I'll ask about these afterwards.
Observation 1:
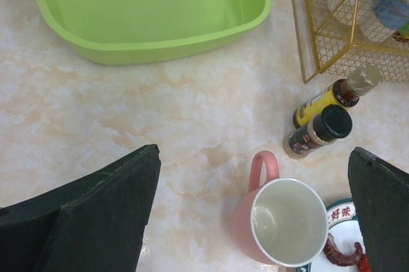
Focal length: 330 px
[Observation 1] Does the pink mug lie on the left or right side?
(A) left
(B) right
(B)
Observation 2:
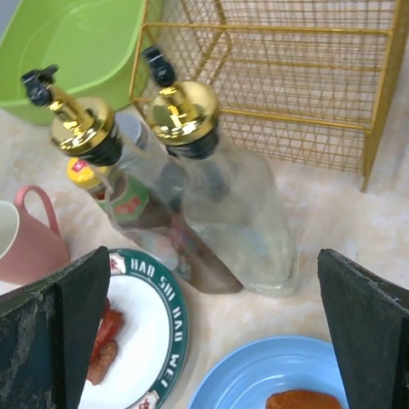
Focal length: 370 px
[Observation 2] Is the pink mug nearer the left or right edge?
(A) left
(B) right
(A)
